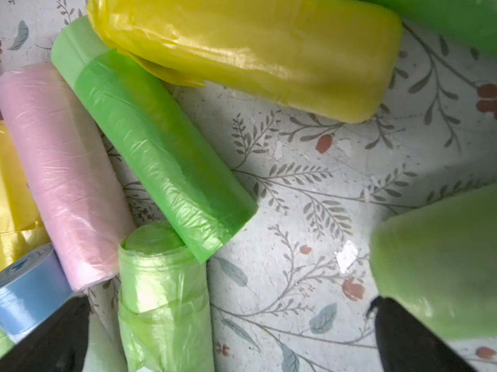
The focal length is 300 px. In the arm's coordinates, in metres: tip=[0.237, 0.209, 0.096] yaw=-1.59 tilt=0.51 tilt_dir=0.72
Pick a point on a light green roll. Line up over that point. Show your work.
Light green roll: pixel (163, 299)
Where the gripper would land: (288, 222)
Error right in the image ≈ -0.059 m
Error up in the image ≈ -0.034 m
Image right, in the arm's axes = (cos(yaw), sin(yaw)) = (cos(-1.59), sin(-1.59)) = (-0.019, -1.000)
Image up, in the arm's axes = (-sin(yaw), cos(yaw)) = (1.000, -0.019)
Move = error right * image right + error up * image up = -0.059 * (-0.019, -1.000) + (-0.034) * (1.000, -0.019) = (-0.033, 0.060) m
Target = tip + move = (0.237, 0.209) + (-0.033, 0.060) = (0.204, 0.269) m
Length of the move = sqrt((-0.033)^2 + 0.060^2) = 0.068 m
Lined up before moving (within 0.02 m)? 0.068 >= 0.02, so no
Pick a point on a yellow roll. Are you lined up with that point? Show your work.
Yellow roll: pixel (301, 47)
Where the gripper would land: (288, 222)
Error right in the image ≈ 0.012 m
Error up in the image ≈ 0.086 m
Image right, in the arm's axes = (cos(yaw), sin(yaw)) = (cos(-1.59), sin(-1.59)) = (-0.019, -1.000)
Image up, in the arm's axes = (-sin(yaw), cos(yaw)) = (1.000, -0.019)
Move = error right * image right + error up * image up = 0.012 * (-0.019, -1.000) + 0.086 * (1.000, -0.019) = (0.086, -0.014) m
Target = tip + move = (0.237, 0.209) + (0.086, -0.014) = (0.323, 0.195) m
Length of the move = sqrt(0.086^2 + (-0.014)^2) = 0.087 m
Lined up (within 0.02 m)? 0.087 >= 0.02, so no
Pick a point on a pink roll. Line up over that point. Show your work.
Pink roll: pixel (75, 187)
Where the gripper would land: (288, 222)
Error right in the image ≈ -0.121 m
Error up in the image ≈ 0.019 m
Image right, in the arm's axes = (cos(yaw), sin(yaw)) = (cos(-1.59), sin(-1.59)) = (-0.019, -1.000)
Image up, in the arm's axes = (-sin(yaw), cos(yaw)) = (1.000, -0.019)
Move = error right * image right + error up * image up = -0.121 * (-0.019, -1.000) + 0.019 * (1.000, -0.019) = (0.021, 0.121) m
Target = tip + move = (0.237, 0.209) + (0.021, 0.121) = (0.258, 0.330) m
Length of the move = sqrt(0.021^2 + 0.121^2) = 0.123 m
Lined up before moving (within 0.02 m)? 0.123 >= 0.02, so no
